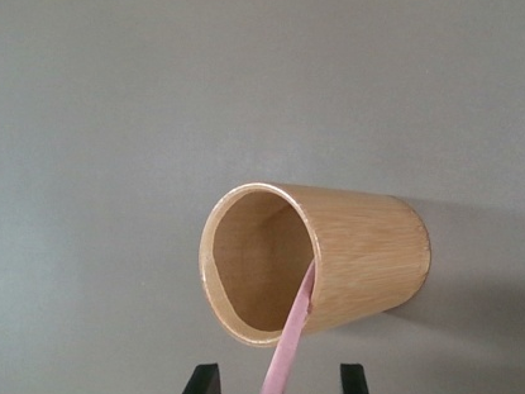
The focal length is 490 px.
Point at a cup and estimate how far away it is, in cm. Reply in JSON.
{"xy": [266, 231], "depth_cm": 31.0}
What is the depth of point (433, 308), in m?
0.325
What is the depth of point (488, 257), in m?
0.305
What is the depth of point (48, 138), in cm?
60.8
